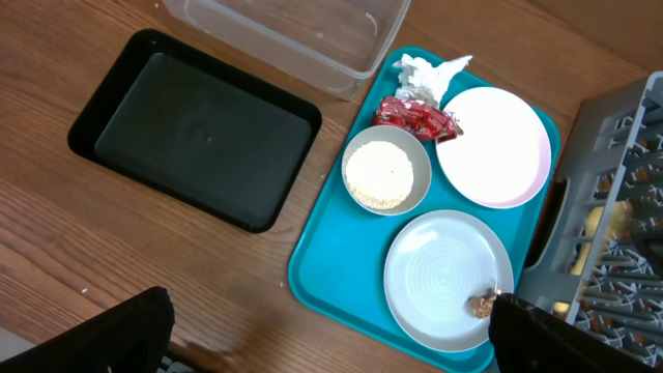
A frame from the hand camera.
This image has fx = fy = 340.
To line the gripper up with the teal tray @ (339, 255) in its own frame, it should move 0.01m right and 0.21m down.
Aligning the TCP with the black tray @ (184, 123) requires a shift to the left.
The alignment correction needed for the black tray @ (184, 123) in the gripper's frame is 0.20m left and 0.05m down.
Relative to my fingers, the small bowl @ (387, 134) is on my right.
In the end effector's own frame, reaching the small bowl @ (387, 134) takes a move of 0.08m right, 0.06m down and 0.37m forward.
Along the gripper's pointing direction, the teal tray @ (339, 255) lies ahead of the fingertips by 0.30m.
